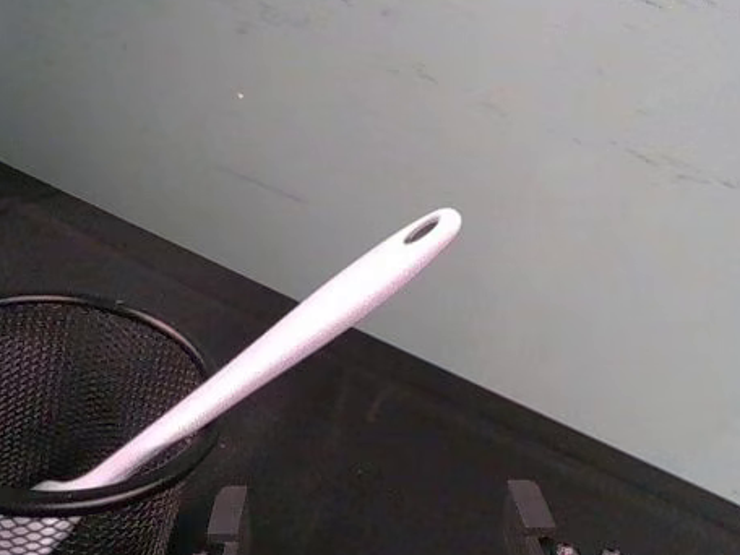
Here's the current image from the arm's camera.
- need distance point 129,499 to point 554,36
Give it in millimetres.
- About 605 millimetres
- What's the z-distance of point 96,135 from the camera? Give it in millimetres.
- About 797 millimetres
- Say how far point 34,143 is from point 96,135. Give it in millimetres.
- About 102 millimetres
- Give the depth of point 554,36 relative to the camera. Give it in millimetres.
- About 625 millimetres
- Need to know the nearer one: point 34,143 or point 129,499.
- Point 129,499
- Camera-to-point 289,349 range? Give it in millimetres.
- About 165 millimetres
